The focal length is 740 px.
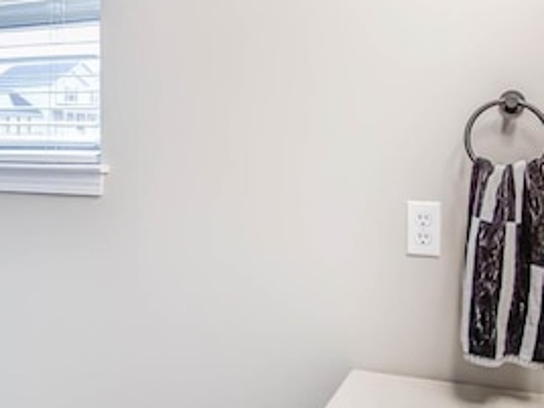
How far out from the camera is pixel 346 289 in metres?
1.80

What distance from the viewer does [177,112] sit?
192cm

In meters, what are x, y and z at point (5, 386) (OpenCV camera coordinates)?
(-0.80, 0.56, 2.11)

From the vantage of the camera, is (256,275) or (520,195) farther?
(256,275)

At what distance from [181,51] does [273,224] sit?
0.50 metres

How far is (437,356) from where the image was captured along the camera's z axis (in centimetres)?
175

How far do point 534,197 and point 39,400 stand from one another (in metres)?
1.41

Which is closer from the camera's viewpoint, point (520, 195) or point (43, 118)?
point (520, 195)

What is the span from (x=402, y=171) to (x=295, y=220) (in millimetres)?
268

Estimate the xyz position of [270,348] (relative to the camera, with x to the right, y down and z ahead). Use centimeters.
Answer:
(-1, 36, 186)

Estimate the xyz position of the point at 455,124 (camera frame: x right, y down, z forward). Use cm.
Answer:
(39, -17, 173)

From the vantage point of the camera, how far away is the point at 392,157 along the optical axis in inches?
69.6

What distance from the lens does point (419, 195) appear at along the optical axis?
176 cm

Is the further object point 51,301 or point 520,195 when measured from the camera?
point 51,301

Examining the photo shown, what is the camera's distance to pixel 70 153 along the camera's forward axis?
6.65 feet

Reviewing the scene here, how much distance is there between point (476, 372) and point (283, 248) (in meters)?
0.50

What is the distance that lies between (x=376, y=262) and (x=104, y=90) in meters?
0.85

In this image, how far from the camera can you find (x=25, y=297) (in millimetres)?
2078

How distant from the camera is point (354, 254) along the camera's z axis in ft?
5.88

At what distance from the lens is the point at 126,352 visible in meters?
1.98

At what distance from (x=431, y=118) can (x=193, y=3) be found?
651 mm
